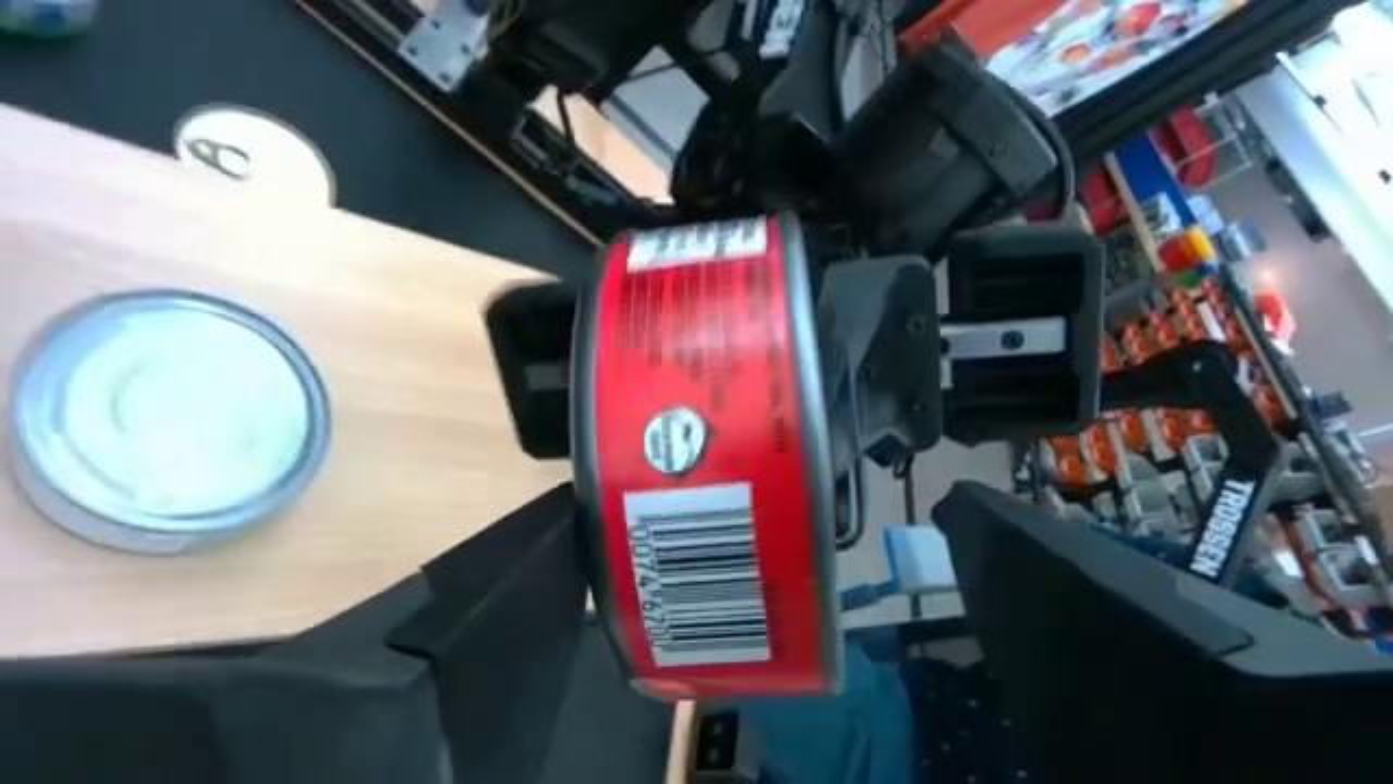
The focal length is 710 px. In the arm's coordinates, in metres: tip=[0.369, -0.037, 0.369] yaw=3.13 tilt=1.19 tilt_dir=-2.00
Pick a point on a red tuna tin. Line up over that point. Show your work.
Red tuna tin: at (710, 436)
Going straight down, the gripper lands at: (266, 746)
Error right in the image ≈ -0.023 m (measured parallel to the ground, though from here the point appears right of the landing spot)
Error up in the image ≈ -0.001 m
Image right, in the arm's axes = (cos(yaw), sin(yaw)) = (cos(3.13), sin(3.13)) = (-1.000, 0.012)
Image up, in the arm's axes = (-sin(yaw), cos(yaw)) = (-0.012, -1.000)
Move = error right × image right + error up × image up = -0.023 × (-1.000, 0.012) + (-0.001) × (-0.012, -1.000) = (0.023, 0.001) m
New position = tip + move = (0.369, -0.037) + (0.023, 0.001) = (0.392, -0.036) m
Distance to move = √(0.023² + 0.001²) = 0.023 m
Lined up already (within 0.02 m)? 0.023 ≥ 0.02, so no
